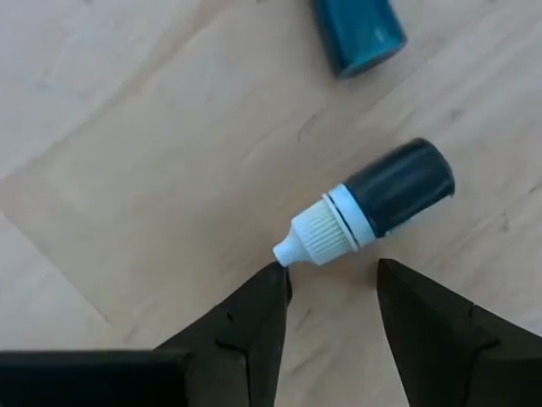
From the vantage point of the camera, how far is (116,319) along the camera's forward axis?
0.11m

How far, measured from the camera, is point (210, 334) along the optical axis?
64 millimetres

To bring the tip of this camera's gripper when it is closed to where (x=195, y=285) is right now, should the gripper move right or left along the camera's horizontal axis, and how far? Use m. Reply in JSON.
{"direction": "left", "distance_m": 0.040}

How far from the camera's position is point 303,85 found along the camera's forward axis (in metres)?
0.10

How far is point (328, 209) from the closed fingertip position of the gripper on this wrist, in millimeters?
25

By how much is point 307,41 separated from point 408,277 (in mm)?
67

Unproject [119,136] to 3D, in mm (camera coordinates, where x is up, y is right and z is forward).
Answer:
(19, -42, 106)

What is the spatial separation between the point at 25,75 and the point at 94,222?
0.146ft

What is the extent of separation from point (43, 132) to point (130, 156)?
0.084 ft

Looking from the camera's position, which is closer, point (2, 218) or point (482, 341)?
point (482, 341)

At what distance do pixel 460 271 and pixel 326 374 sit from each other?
1.98 inches

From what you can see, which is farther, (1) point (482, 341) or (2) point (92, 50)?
(2) point (92, 50)

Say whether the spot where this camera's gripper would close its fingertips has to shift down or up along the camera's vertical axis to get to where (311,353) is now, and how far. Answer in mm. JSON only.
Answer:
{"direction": "down", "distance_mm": 25}

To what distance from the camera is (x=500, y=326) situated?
0.06m

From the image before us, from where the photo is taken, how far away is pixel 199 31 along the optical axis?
0.10 metres

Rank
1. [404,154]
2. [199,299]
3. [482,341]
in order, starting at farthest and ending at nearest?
[199,299] > [404,154] > [482,341]

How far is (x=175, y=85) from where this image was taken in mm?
102

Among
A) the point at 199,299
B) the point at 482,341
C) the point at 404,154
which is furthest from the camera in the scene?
the point at 199,299

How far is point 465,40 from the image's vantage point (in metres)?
0.09

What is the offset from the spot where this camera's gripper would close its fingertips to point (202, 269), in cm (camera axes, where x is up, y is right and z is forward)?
(0.1, -3.7, 0.0)

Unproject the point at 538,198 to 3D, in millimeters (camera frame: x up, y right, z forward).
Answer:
(1, 75, 97)

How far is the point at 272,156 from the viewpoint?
103 millimetres

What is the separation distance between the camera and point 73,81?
0.343 feet

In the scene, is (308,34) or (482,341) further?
(308,34)

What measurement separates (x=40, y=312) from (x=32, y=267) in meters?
0.01

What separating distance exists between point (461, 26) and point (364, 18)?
2.9 cm

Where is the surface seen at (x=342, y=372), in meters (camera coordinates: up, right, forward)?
(-0.052, 0.022, 0.109)
